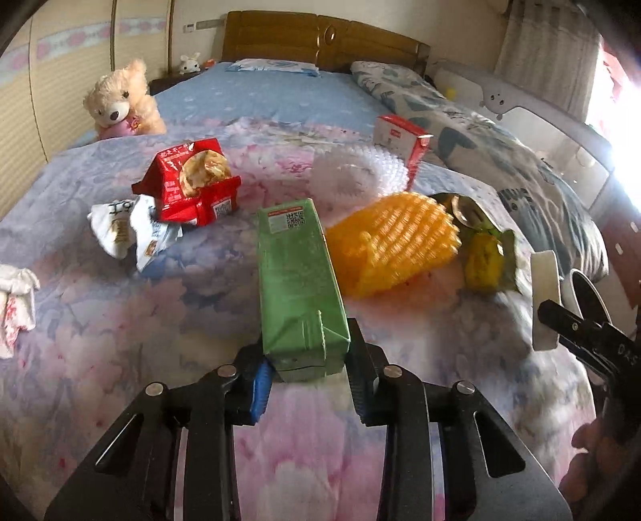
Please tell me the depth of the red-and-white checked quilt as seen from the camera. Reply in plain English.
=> The camera can't see the red-and-white checked quilt from here.
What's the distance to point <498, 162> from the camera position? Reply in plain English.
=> Around 45 cm.
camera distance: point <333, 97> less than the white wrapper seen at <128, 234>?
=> nope
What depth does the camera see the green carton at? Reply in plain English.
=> 10 cm, roughly.
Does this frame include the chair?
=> nope
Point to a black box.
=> I don't see any black box in this image.
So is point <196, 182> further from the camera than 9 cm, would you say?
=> yep
